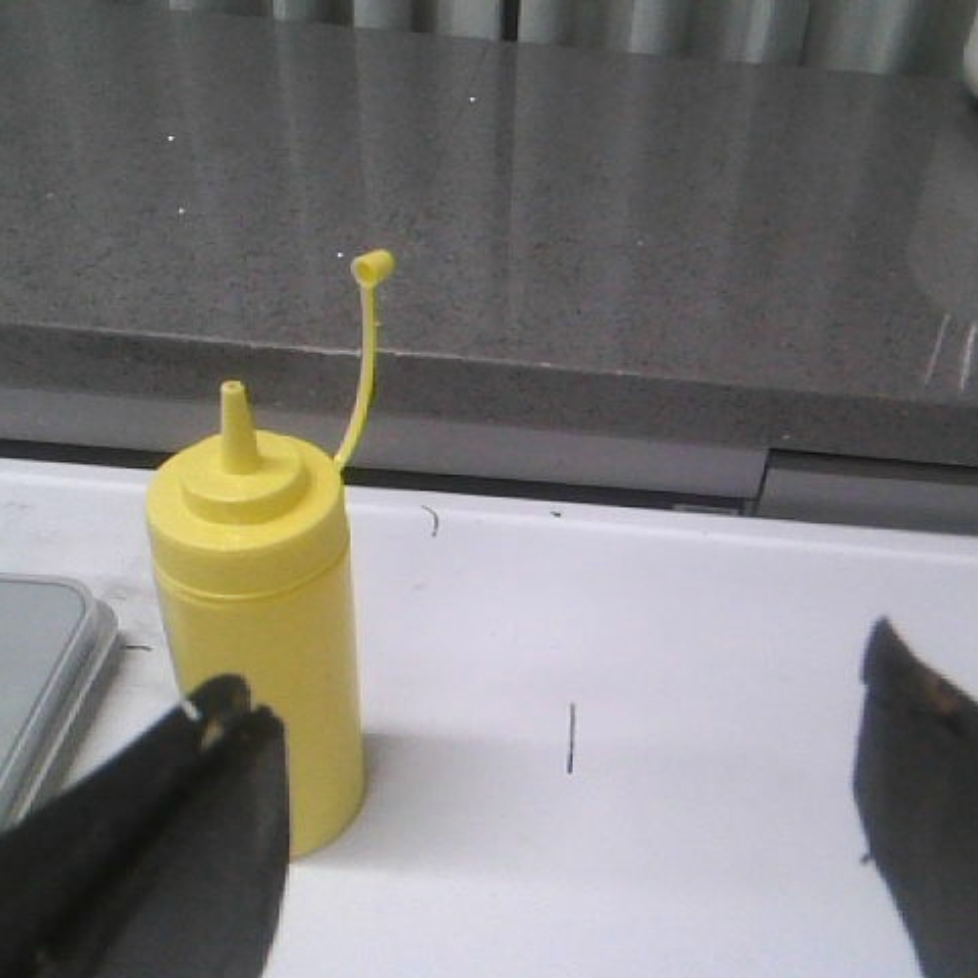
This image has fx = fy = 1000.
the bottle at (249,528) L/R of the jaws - left
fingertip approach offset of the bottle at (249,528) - 0.179 m
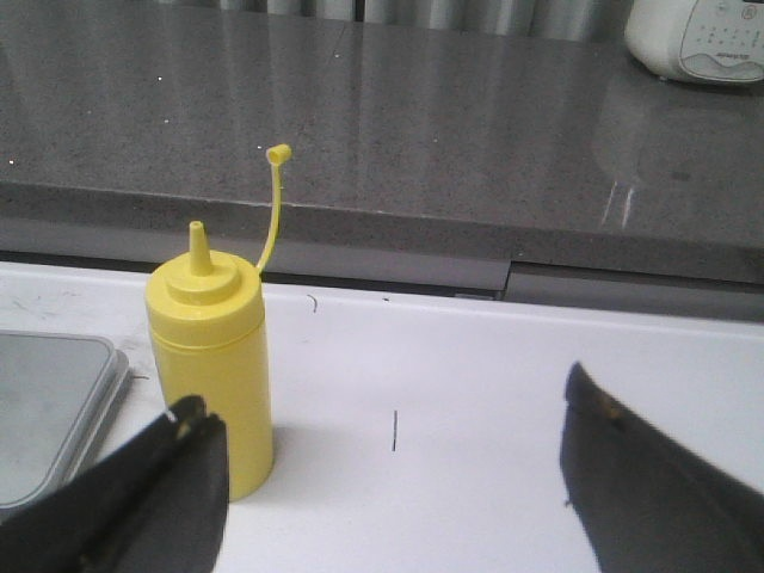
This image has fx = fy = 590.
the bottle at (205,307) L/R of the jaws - left
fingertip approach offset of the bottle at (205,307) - 0.178 m
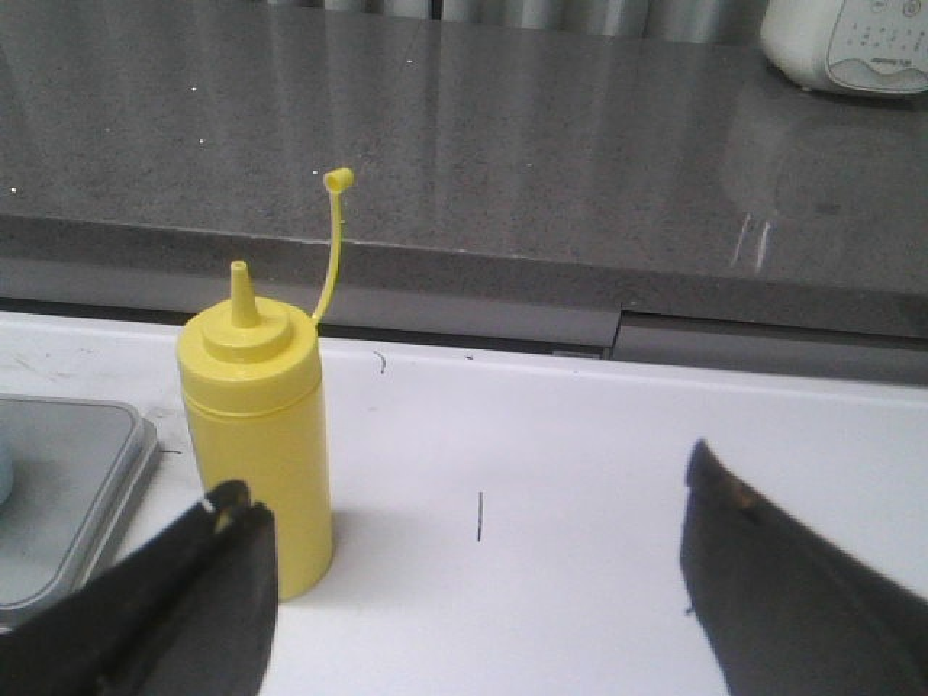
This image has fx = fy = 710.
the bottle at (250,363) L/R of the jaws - left
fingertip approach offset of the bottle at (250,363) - 0.180 m
